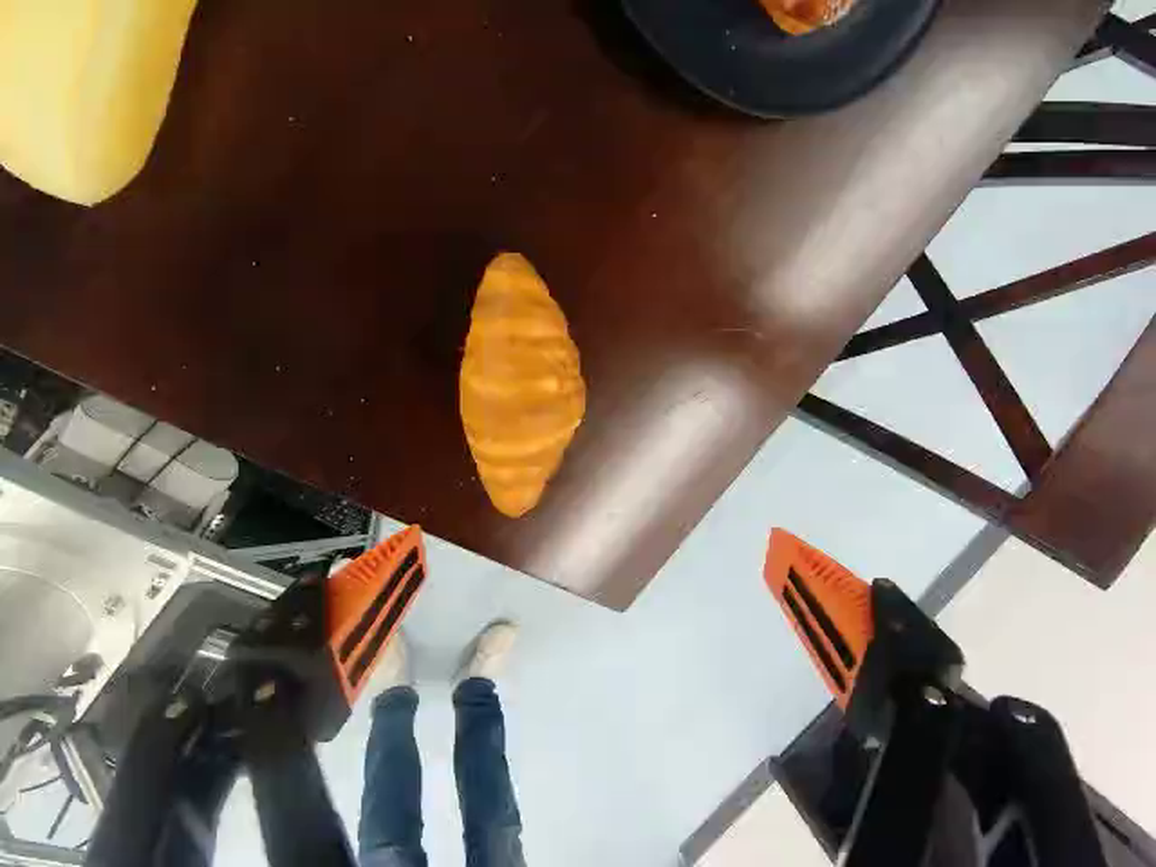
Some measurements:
- need width of the croissant at (522, 385)
Use inches.
- 2.6 in.
- Can you estimate how far the black plate at (734, 69) is from the croissant at (522, 385) in inches?
- 7.7 in.
- How far away does the croissant at (522, 385) sit from the point where this was shot in inches?
- 8.3 in.
